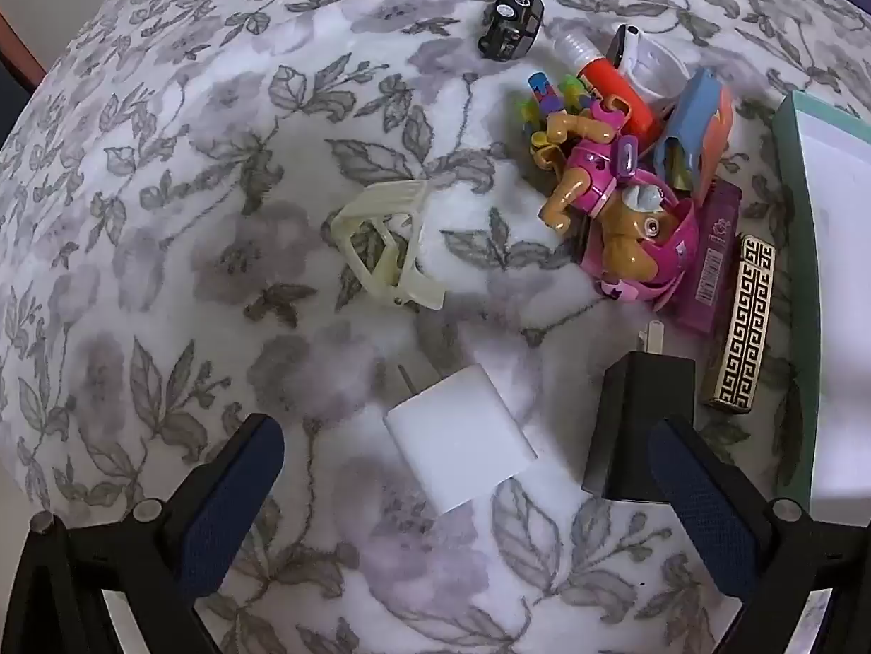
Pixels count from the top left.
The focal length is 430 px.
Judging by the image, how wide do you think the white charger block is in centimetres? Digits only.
4.0
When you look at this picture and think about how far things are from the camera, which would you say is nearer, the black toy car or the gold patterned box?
gold patterned box
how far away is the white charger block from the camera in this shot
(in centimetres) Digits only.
14.4
